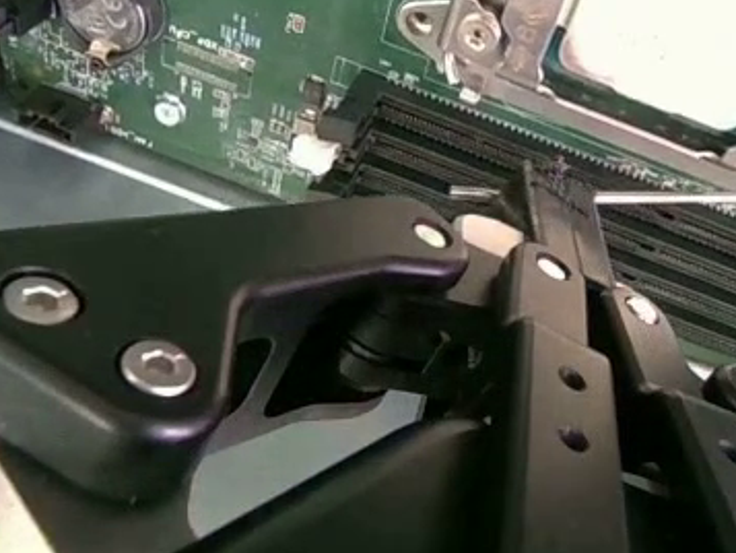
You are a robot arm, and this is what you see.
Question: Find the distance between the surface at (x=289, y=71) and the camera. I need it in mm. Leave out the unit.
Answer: 185

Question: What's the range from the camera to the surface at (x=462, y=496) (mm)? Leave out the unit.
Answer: 83

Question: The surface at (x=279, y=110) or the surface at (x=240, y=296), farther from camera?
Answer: surface at (x=279, y=110)

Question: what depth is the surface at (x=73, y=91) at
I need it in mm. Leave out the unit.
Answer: 211

